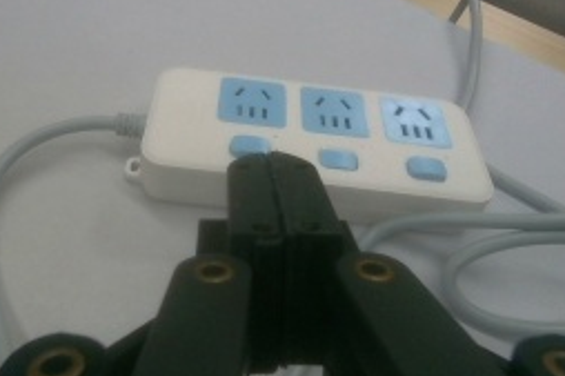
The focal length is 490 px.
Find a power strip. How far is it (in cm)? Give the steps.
Pixel: (390, 147)
Edges: (145, 130), (485, 170)
Size in the image = √((485 − 145)² + (170 − 130)²) = 342 px
True size ≈ 16.3 cm
Distance = focal length × true size ÷ size in the image = 490 × 16.3 ÷ 342 = 23.4 cm
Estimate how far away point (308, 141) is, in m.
0.232
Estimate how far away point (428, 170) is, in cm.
22.4
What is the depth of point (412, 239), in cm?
23.6
